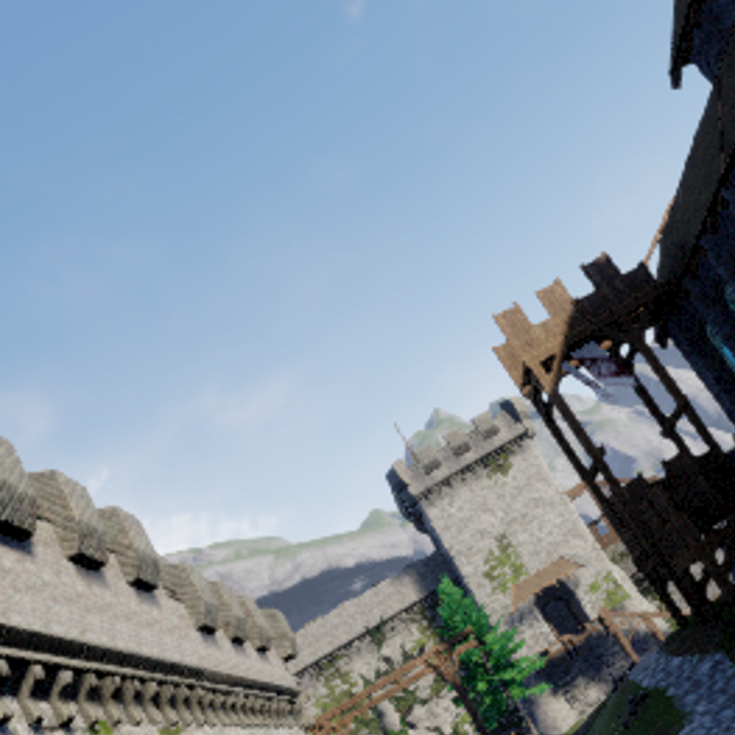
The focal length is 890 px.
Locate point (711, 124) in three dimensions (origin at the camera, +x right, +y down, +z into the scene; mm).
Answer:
(11327, -7790, 28943)

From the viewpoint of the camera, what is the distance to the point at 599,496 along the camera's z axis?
33.3 meters

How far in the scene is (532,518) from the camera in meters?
64.3

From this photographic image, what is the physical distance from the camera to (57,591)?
16.0 metres

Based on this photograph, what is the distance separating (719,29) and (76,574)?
26.0 metres

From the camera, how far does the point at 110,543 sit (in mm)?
20527

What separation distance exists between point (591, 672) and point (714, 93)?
143 ft

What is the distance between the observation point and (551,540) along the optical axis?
208ft

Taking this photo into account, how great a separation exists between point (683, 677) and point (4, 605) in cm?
1965

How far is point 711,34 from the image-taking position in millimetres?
30286

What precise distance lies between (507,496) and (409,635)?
12.7m

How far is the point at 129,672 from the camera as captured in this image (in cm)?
1727

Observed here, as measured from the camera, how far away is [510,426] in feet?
219

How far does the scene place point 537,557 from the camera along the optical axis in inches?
2485

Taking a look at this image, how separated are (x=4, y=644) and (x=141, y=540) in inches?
307

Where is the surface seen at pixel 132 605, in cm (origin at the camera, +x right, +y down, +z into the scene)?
(-498, 525, 1959)

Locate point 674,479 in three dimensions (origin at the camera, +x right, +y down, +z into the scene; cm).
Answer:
(1089, 401, 3022)
